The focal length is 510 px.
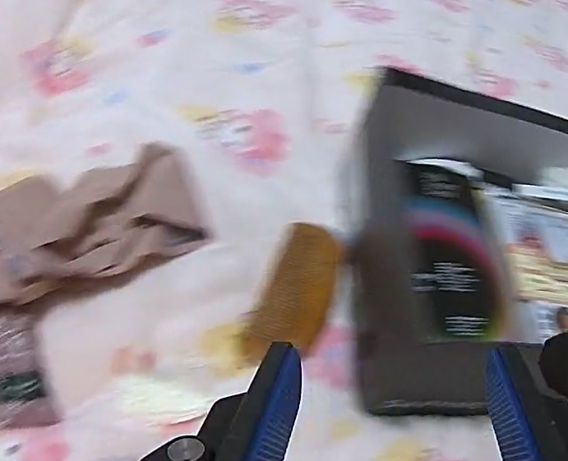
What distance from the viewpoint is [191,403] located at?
0.949ft

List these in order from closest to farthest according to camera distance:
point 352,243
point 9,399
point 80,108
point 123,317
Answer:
point 9,399 < point 123,317 < point 352,243 < point 80,108

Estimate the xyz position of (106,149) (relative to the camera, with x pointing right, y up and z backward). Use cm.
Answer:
(-14.7, 6.5, -39.2)

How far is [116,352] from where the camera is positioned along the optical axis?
11.91 inches

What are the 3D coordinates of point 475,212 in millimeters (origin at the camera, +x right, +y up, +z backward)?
(151, 15, -380)

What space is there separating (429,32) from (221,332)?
49.6cm

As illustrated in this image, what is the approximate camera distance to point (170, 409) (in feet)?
0.933

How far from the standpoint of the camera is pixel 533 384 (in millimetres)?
90

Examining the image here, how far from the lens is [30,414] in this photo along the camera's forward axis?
26.4cm

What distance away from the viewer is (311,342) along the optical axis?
0.328 m

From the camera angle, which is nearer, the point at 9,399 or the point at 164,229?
the point at 9,399

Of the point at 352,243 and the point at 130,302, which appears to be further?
the point at 352,243

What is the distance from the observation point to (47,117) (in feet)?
1.336

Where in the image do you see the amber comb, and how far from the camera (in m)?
[293, 295], 0.346 m

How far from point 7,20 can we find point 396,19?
1.571 feet

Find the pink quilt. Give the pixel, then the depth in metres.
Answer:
(62, 20), 0.487 metres

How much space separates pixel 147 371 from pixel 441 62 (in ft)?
1.592

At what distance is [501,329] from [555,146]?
0.675 feet

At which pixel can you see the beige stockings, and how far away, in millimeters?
(79, 229), 319 millimeters

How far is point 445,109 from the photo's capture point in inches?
15.63
